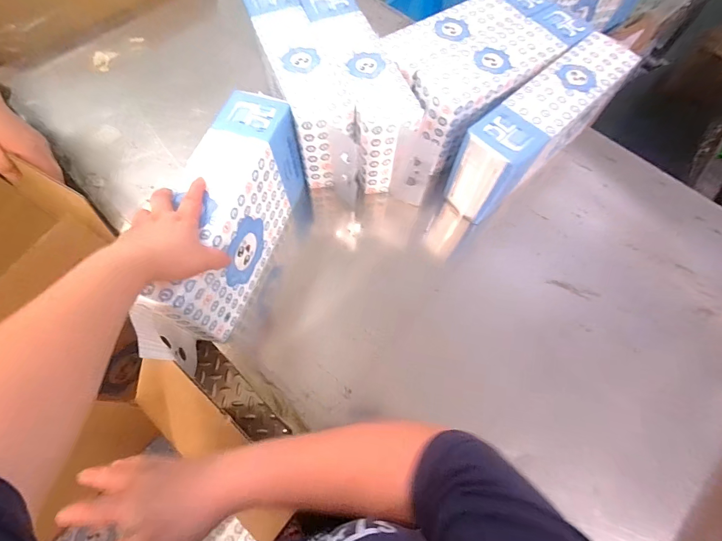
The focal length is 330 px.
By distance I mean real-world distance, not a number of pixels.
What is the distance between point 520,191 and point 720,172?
5.033 feet

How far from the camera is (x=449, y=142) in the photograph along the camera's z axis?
0.554 meters

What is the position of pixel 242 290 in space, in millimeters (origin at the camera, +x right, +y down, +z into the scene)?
(-173, 29, 486)

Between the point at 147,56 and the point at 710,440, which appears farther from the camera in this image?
the point at 147,56

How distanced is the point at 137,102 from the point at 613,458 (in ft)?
3.320

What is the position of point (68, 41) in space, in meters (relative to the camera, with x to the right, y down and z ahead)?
(-0.643, -0.504, 0.734)

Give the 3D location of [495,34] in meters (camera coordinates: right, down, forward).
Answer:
(0.219, -0.383, 0.542)

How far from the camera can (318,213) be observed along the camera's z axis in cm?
67.9

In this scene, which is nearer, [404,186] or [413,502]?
[413,502]

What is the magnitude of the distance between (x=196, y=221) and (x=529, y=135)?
0.447 m

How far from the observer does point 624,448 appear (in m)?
0.456

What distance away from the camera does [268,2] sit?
55.6cm

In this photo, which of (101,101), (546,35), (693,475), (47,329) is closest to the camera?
(47,329)

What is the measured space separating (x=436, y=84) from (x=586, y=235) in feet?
1.160

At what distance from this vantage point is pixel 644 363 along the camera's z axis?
19.69 inches

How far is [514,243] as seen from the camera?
600 millimetres

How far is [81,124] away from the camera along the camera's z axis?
0.648m

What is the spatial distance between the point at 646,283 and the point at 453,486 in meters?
0.521

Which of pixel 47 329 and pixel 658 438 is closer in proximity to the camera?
pixel 47 329

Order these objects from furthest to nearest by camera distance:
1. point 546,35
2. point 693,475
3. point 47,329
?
point 546,35 > point 693,475 > point 47,329

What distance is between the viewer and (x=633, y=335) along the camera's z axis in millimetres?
520

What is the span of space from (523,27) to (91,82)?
82.9 centimetres

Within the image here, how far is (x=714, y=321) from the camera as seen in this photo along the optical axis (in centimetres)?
52.6
